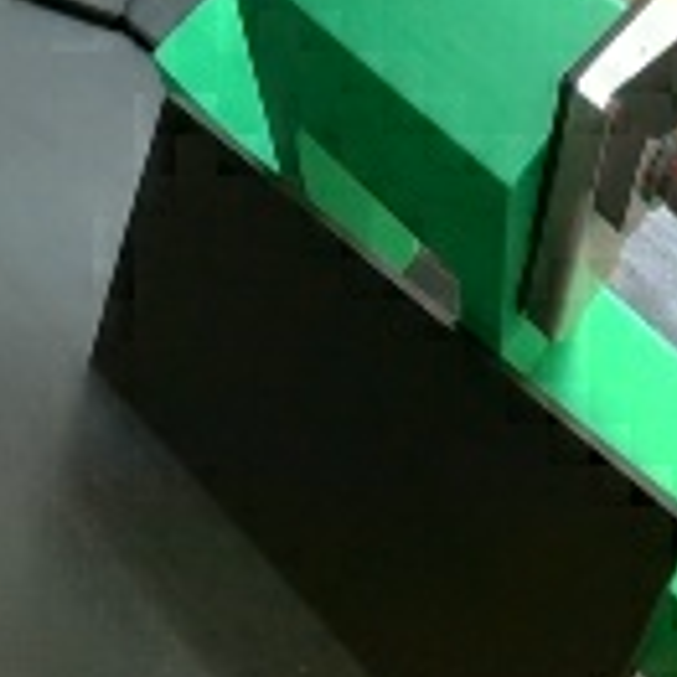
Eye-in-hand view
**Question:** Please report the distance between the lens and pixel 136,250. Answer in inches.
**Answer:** 6.9 inches.

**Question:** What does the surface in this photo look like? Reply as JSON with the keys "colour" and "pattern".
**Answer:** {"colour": "grey", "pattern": "mostly plain"}

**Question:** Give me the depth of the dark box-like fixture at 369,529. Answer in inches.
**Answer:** 5.8 inches.

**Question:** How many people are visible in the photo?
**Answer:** There are no people visible.

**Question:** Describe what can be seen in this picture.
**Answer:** A large black, flat-sided shape fills much of the view, with bright green parts along its upper edge. A shiny metallic piece stands near the right side. The view is close up and blurry, with a plain grey area on the left.

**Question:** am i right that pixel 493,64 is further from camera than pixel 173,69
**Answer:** No.

